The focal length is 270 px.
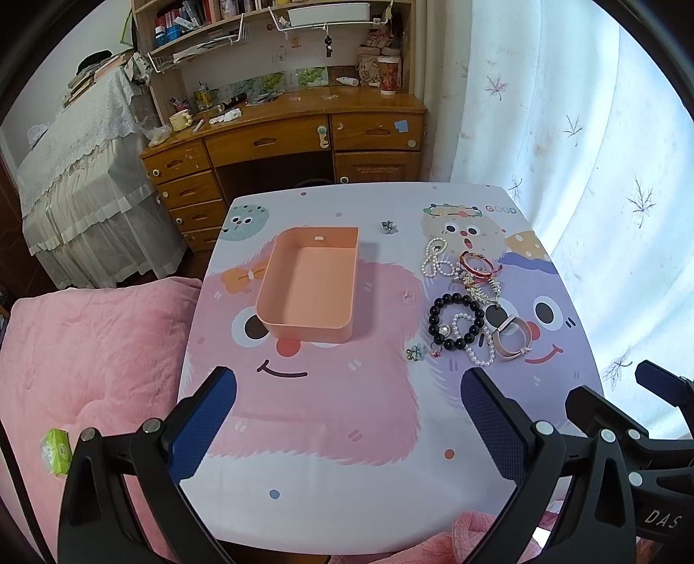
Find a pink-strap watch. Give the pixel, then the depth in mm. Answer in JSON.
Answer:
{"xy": [514, 334], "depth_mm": 341}

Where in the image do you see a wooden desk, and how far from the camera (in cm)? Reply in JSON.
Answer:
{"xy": [281, 134], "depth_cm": 82.6}

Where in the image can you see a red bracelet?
(477, 263)

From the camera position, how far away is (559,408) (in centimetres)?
26.6

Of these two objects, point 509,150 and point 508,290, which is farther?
point 509,150

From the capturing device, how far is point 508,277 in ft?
1.310

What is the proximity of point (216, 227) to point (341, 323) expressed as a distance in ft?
3.559

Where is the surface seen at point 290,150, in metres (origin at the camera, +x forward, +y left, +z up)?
(0.885, 0.207, 0.538)

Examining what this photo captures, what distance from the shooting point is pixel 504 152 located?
1.670ft

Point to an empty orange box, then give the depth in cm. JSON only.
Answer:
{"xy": [310, 284], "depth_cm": 41.1}

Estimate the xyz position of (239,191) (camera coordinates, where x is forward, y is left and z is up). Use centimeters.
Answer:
(113.9, 50.8, 48.6)

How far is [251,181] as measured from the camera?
1208 mm

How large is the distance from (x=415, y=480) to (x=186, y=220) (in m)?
1.355

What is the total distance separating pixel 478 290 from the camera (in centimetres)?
37.3

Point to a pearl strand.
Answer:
(477, 342)

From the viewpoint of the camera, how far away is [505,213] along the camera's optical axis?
0.496 meters

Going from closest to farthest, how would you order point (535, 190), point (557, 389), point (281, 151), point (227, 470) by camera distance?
point (227, 470) → point (557, 389) → point (535, 190) → point (281, 151)

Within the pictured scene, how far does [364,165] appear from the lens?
950 mm

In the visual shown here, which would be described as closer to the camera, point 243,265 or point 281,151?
point 243,265

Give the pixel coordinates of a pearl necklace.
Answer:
[436, 257]

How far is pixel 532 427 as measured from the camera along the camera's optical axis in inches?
2.48

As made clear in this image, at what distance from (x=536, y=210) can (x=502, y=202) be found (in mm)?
94

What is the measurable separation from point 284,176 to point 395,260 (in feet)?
3.559
